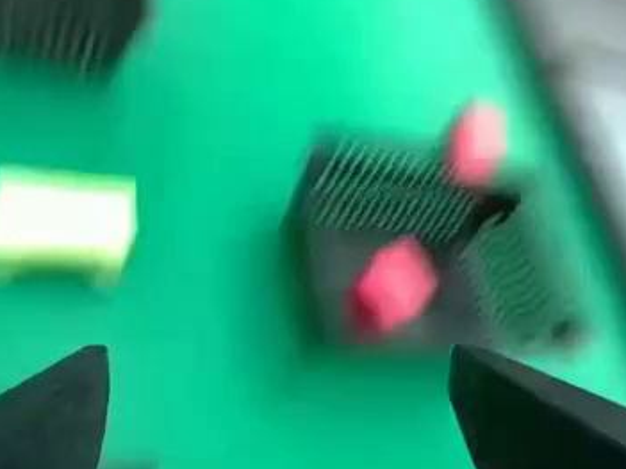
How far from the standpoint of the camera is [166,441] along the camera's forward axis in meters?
0.23

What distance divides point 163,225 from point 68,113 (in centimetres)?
8.1

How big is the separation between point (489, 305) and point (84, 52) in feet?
0.89

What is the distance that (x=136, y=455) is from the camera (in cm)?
22.6

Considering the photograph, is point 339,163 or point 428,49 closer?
point 339,163

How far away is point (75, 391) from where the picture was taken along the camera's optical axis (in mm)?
81

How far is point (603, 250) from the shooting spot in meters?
0.46

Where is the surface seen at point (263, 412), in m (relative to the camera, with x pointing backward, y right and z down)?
(-0.265, -0.024, 0.083)

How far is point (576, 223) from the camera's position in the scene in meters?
0.46

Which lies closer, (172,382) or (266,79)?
(172,382)

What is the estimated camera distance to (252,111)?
364mm

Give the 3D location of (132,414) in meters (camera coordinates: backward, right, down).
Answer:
(-0.233, -0.077, 0.077)

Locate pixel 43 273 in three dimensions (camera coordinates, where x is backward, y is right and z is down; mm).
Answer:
(-246, -122, 18)

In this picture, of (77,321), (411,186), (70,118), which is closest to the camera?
(77,321)

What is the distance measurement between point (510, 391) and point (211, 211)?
239mm

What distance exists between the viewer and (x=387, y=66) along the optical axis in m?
0.45

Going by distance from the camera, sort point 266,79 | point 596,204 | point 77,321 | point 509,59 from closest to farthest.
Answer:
point 77,321 → point 266,79 → point 596,204 → point 509,59

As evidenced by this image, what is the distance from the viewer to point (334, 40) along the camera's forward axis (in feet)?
1.44

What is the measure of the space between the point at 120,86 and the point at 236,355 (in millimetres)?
169

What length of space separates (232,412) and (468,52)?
38.5 centimetres

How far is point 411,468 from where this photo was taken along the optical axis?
0.29 meters

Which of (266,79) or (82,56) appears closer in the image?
(82,56)

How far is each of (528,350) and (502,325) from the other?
2.5 centimetres
